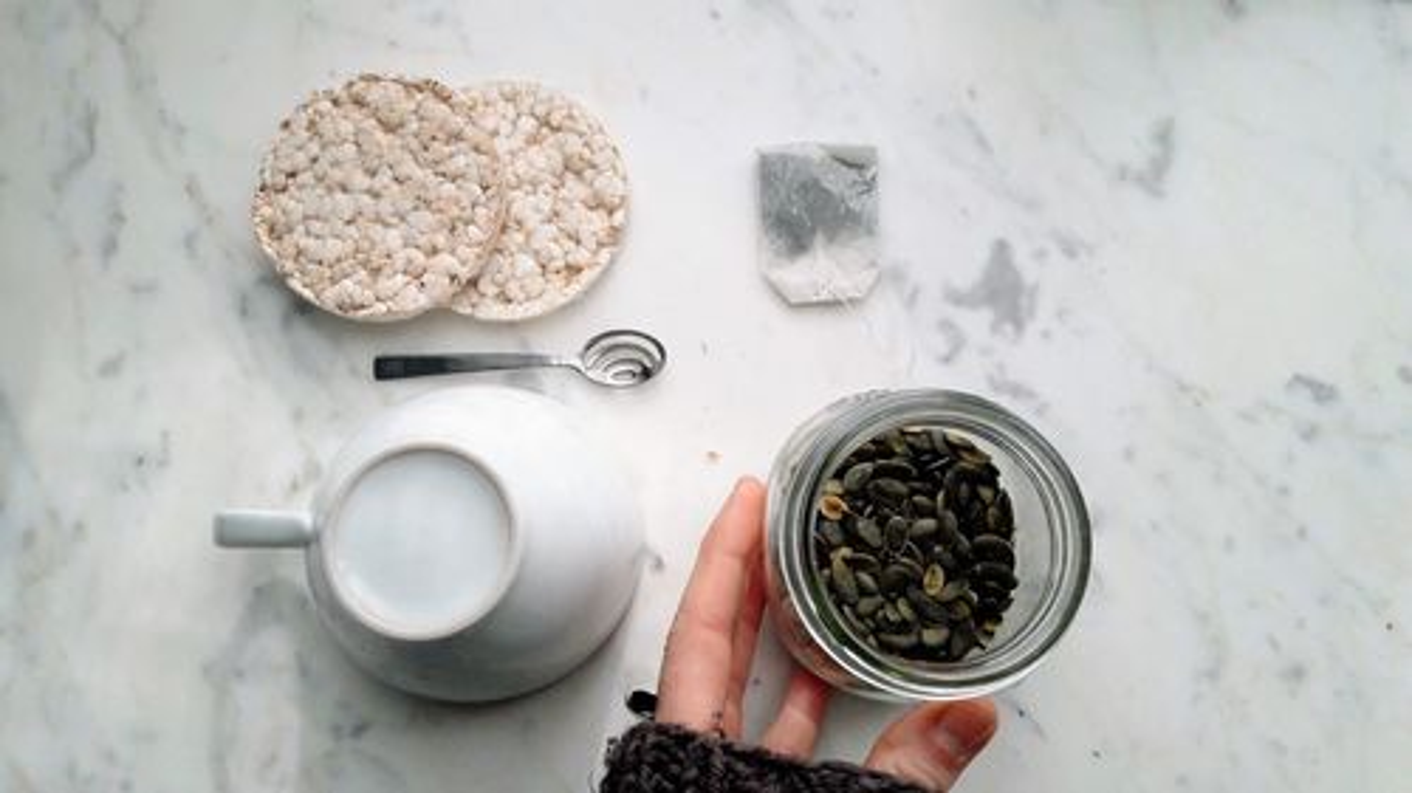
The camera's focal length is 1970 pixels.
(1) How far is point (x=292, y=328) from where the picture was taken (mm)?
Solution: 762 mm
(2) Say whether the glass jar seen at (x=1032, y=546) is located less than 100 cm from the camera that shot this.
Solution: yes
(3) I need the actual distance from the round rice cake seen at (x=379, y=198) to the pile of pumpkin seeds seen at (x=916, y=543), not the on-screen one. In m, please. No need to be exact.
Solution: 0.25 m
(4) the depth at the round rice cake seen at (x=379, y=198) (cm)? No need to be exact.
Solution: 75 cm
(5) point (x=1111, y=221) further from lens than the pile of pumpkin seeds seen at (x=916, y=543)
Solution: yes
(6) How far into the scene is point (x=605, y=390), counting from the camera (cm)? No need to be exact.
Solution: 76 cm
